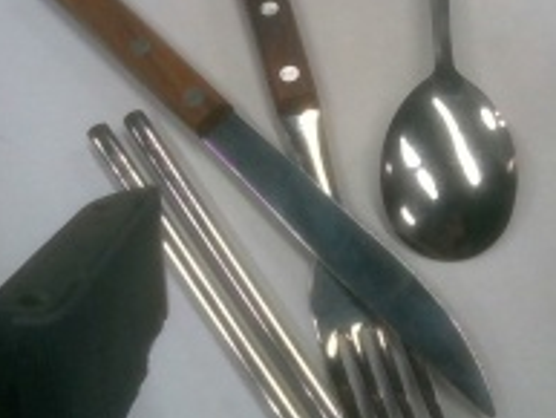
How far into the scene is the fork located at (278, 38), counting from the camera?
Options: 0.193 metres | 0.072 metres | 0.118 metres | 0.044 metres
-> 0.193 metres
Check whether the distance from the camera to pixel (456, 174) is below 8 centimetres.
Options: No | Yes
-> No
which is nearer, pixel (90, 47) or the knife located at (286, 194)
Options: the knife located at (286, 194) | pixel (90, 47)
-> the knife located at (286, 194)
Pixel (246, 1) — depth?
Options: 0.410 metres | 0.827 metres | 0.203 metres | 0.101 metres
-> 0.203 metres
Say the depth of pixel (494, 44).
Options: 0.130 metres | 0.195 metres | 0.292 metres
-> 0.195 metres
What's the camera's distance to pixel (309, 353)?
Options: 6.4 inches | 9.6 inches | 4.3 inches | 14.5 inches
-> 6.4 inches
